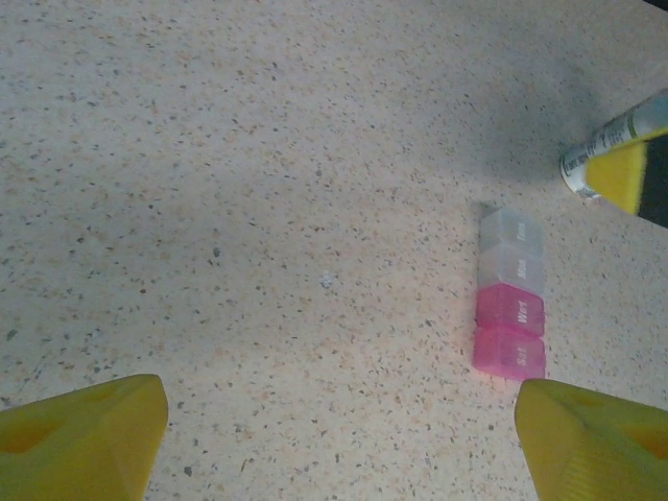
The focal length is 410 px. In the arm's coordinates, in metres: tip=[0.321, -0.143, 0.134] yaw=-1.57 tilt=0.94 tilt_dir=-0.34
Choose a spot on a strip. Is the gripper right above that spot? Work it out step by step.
Strip: at (509, 305)
Where the gripper would land: (235, 407)
Error right in the picture ~ 0.161 m
Error up in the picture ~ 0.062 m
Picture right, in the arm's axes = (cos(yaw), sin(yaw)) = (cos(-1.57), sin(-1.57)) = (0.001, -1.000)
Picture up, in the arm's axes = (-sin(yaw), cos(yaw)) = (1.000, 0.001)
Move = error right * picture right + error up * picture up = 0.161 * (0.001, -1.000) + 0.062 * (1.000, 0.001) = (0.062, -0.161) m
Goal = tip + move = (0.321, -0.143) + (0.062, -0.161) = (0.383, -0.304) m
Distance to move = sqrt(0.062**2 + (-0.161)**2) = 0.173 m
Lined up (within 0.02 m)? 0.173 >= 0.02, so no
